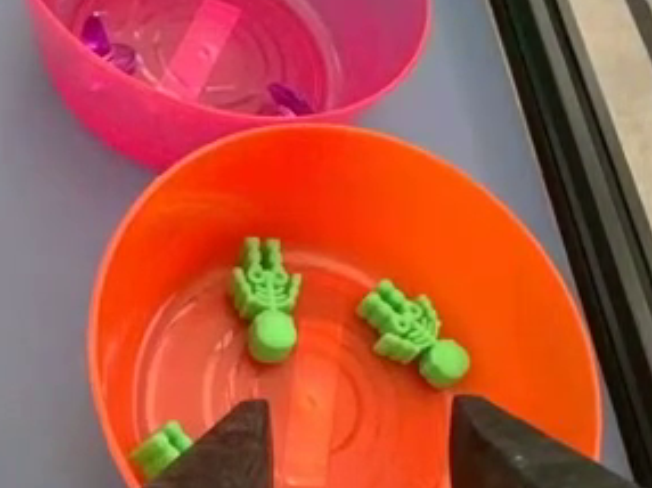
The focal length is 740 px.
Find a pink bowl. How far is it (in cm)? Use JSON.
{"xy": [356, 46], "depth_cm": 24.1}
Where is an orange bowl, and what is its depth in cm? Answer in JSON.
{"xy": [518, 366], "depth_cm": 19.4}
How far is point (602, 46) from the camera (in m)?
1.662
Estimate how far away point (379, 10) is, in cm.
23.2
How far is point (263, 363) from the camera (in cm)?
19.7
